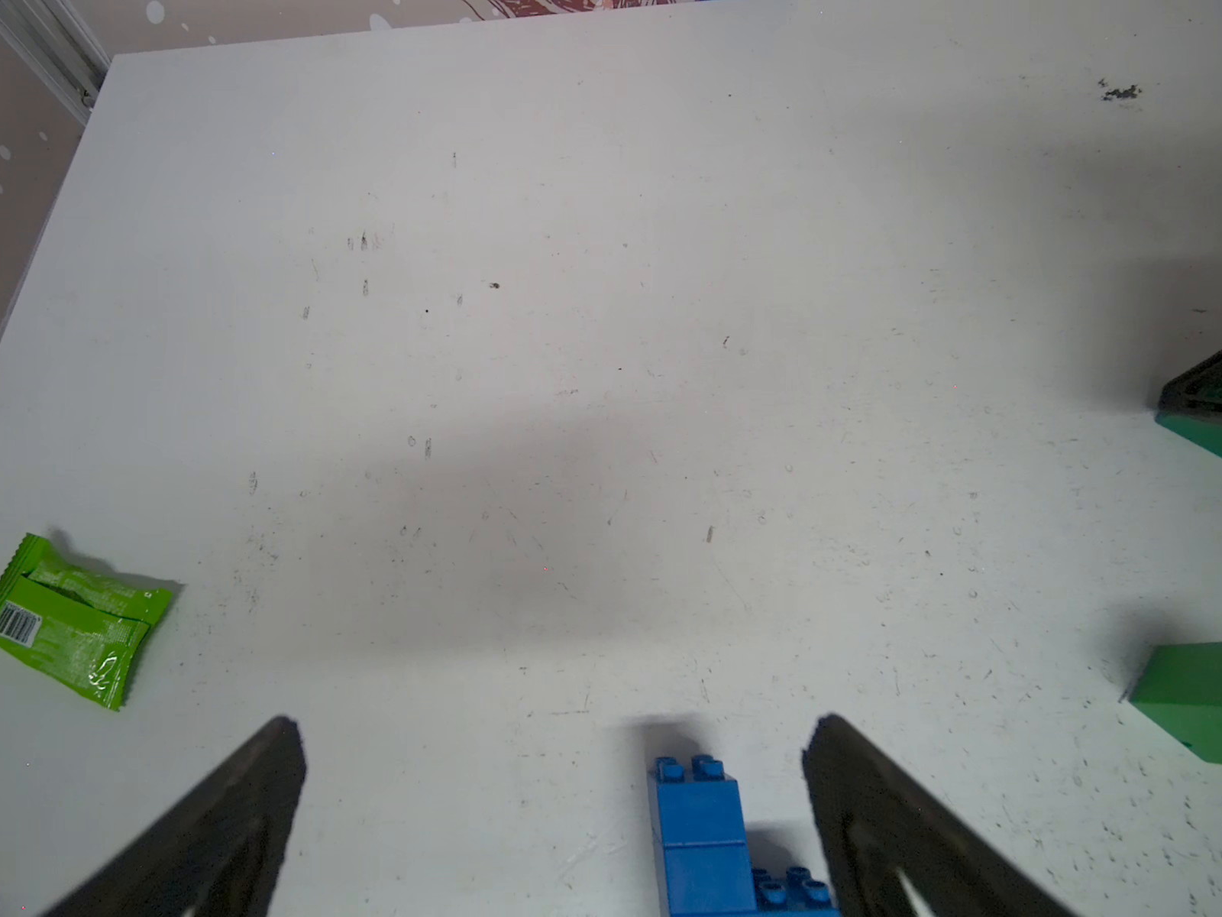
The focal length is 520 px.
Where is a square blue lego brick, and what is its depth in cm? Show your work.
Pixel: (709, 873)
Opposite edges: (665, 882), (752, 878)
Size in the image = sqrt((752 - 665)^2 + (882 - 878)^2) = 87 px
Actual size ≈ 3.1 cm
Depth = focal length * actual size / size in the image = 520 * 3.1 / 87 = 18.5 cm
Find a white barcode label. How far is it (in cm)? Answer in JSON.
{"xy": [16, 625], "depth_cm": 24.8}
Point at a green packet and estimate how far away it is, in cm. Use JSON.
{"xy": [67, 619], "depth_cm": 24.8}
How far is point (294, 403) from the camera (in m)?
0.30
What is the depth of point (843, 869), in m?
0.08
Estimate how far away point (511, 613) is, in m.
0.26
